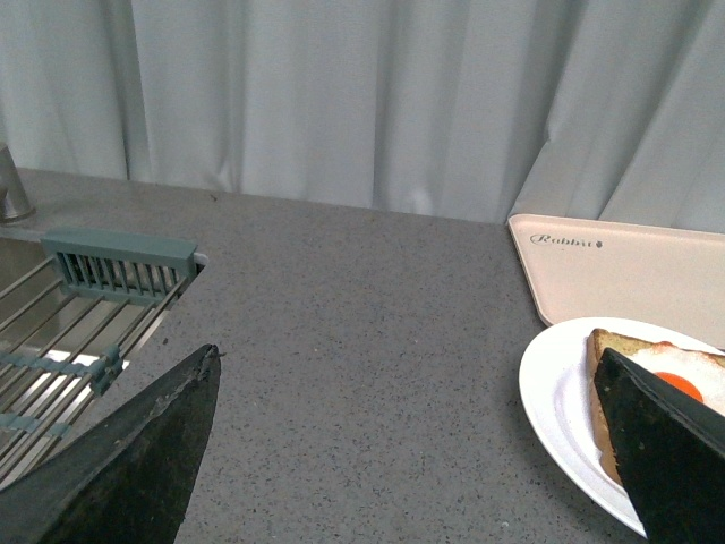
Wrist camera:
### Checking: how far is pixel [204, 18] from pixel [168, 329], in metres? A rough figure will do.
About 0.41 m apart.

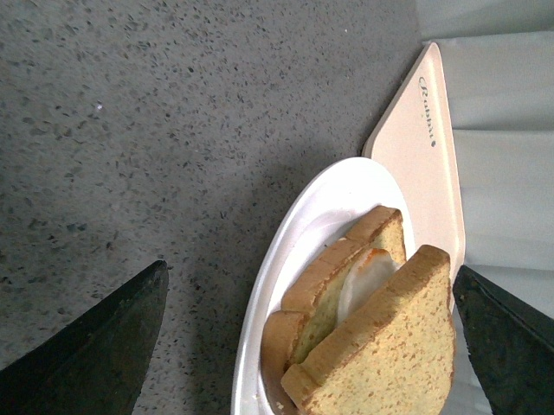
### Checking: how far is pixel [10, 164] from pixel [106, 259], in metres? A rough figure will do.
About 0.04 m apart.

